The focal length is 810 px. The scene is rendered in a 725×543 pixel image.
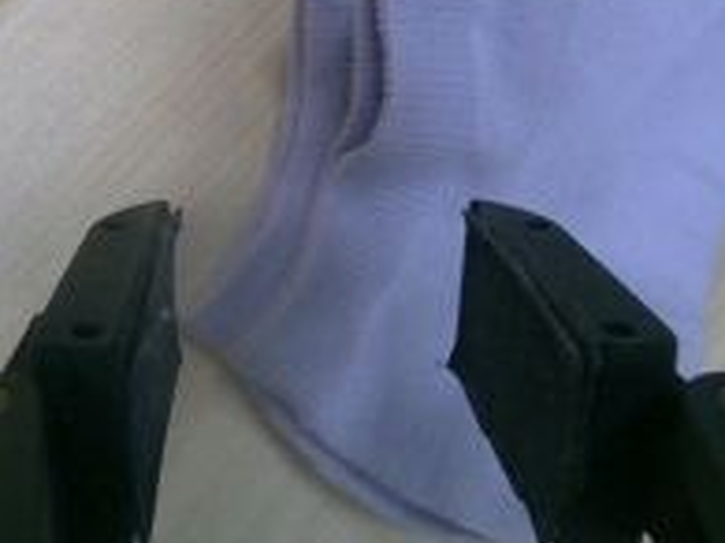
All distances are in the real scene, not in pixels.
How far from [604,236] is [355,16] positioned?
0.199ft

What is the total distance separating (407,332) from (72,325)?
0.056 meters

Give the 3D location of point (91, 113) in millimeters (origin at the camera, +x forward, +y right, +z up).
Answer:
(120, -43, 25)

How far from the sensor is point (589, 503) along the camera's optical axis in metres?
0.077

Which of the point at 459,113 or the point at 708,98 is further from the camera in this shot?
the point at 708,98

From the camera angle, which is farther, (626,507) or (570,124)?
(570,124)

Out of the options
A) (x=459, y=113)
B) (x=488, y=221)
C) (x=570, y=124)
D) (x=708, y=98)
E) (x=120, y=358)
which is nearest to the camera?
(x=120, y=358)

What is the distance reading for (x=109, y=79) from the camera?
0.122m

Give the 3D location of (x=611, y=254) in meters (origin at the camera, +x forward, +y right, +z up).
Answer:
(0.145, 0.041, 0.003)

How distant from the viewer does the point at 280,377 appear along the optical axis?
4.56 inches

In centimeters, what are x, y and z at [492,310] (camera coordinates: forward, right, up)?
(9.1, 1.4, -0.4)

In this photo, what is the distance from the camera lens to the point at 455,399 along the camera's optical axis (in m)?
0.120

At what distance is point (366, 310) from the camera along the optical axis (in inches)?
4.37

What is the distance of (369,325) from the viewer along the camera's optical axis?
0.365 feet

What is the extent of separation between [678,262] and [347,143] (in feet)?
0.235

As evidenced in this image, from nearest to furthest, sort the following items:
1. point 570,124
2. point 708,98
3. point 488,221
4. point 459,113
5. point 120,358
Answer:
point 120,358 < point 488,221 < point 459,113 < point 570,124 < point 708,98

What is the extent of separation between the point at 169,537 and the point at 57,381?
5.9 centimetres

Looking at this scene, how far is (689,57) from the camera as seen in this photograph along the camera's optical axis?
16.7 cm

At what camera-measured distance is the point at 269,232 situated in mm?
120

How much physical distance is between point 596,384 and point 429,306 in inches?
1.88

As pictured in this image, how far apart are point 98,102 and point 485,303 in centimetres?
6.8

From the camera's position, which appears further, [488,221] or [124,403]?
[488,221]

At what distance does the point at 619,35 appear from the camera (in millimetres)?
157
